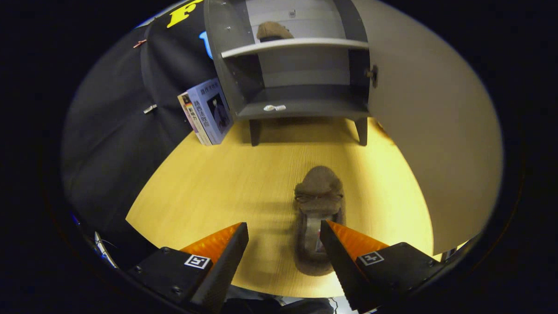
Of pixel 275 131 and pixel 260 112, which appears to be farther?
pixel 275 131

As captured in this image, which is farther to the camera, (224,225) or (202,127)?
(202,127)

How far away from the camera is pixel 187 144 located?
0.571 metres

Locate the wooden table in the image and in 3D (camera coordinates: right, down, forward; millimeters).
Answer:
(206, 184), at (-201, 84, 380)

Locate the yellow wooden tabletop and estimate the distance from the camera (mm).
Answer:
(224, 184), 370 mm

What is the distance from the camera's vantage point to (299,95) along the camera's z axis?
431 millimetres

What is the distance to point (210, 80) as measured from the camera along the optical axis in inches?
16.85

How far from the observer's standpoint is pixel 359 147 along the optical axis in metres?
0.383

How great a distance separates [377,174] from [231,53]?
0.469m

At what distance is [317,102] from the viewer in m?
0.375

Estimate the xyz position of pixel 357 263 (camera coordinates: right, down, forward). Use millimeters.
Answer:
(47, 74, 61)

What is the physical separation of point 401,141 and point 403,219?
0.619 feet

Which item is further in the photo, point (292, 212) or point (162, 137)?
point (162, 137)

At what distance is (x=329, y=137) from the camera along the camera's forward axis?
438 mm

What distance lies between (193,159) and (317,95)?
0.480 meters

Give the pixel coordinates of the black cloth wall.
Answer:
(117,128)

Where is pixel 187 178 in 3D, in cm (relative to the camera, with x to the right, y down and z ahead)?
(-28.9, 7.3, 41.2)

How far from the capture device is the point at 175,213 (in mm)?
315

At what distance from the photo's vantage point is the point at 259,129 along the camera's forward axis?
0.486 meters

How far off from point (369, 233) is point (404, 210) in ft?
0.344
